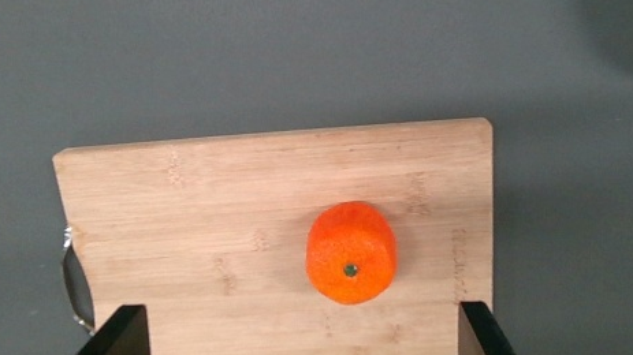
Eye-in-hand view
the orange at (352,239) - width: 6.1 cm
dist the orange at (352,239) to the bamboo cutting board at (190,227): 13.7 cm
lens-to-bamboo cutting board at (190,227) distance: 41.4 cm
